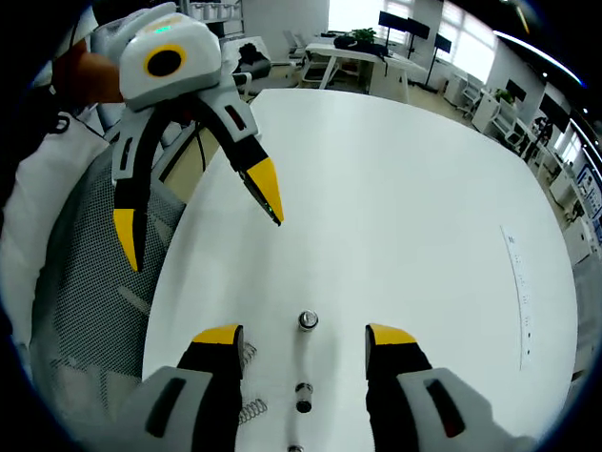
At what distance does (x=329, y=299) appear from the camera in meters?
0.205

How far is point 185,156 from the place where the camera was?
157.5 centimetres

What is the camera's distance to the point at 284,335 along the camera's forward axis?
185 mm

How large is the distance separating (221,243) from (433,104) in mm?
3908

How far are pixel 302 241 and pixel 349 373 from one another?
162mm

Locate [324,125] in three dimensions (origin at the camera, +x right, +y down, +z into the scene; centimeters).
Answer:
(4.9, -21.7, 39.4)

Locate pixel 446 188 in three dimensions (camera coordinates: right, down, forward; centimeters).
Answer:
(26.9, -7.3, 29.9)

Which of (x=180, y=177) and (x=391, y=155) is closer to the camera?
(x=391, y=155)

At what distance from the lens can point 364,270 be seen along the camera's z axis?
0.222 meters

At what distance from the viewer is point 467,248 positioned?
23.2 cm

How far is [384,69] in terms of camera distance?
1.785 metres

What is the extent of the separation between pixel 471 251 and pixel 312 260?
0.252m

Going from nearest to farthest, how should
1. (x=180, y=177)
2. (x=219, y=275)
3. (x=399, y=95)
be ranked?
(x=219, y=275) → (x=180, y=177) → (x=399, y=95)

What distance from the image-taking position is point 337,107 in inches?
17.72

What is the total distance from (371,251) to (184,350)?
25.6 centimetres

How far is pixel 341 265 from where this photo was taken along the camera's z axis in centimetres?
22.6

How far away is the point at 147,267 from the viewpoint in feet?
0.765

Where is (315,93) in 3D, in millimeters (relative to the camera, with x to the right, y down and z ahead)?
(42, -393, 503)

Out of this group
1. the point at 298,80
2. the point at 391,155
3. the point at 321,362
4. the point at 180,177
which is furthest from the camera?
the point at 298,80

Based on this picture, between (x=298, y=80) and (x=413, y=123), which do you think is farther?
(x=298, y=80)

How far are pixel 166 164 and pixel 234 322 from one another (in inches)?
67.41

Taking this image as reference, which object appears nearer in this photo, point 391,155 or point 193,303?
point 193,303

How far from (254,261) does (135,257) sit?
0.455ft
